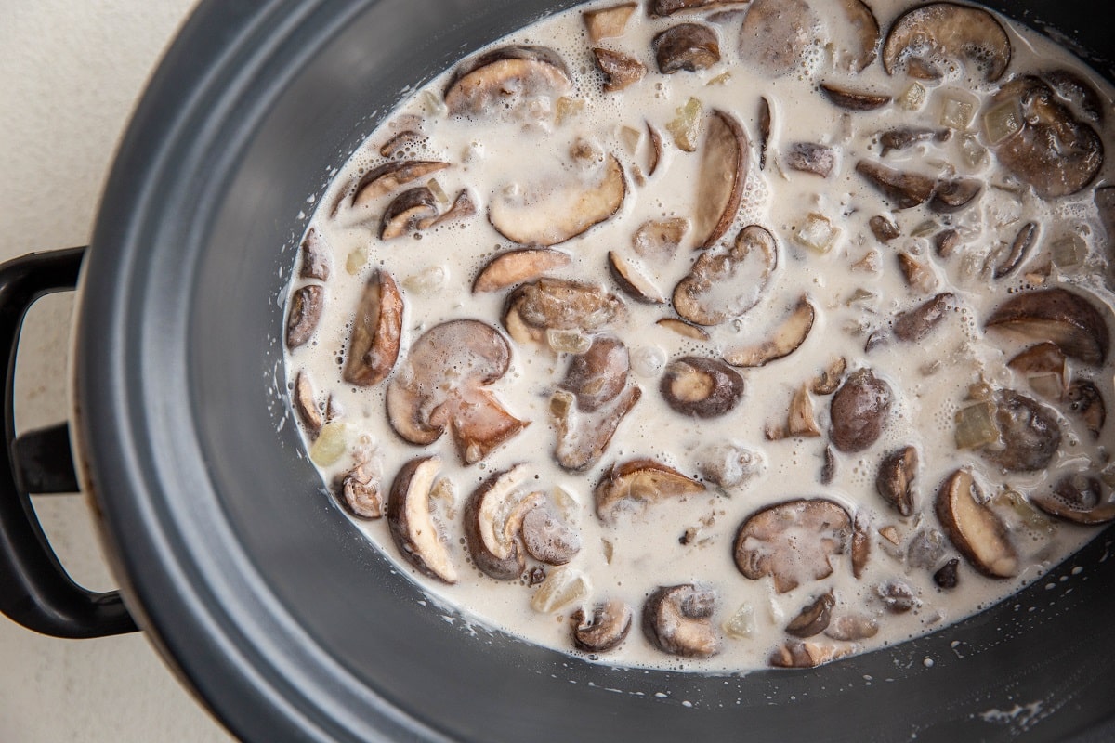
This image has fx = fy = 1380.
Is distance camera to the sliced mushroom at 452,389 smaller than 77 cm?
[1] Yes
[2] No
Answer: [1] Yes
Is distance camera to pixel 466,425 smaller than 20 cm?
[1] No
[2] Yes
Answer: [1] No
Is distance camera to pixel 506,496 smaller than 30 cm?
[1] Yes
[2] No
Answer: [2] No
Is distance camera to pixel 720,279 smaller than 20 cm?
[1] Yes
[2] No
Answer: [2] No
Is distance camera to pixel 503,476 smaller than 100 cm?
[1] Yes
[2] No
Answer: [1] Yes
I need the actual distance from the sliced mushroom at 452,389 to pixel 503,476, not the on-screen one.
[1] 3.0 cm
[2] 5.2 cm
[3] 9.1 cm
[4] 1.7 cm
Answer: [1] 3.0 cm
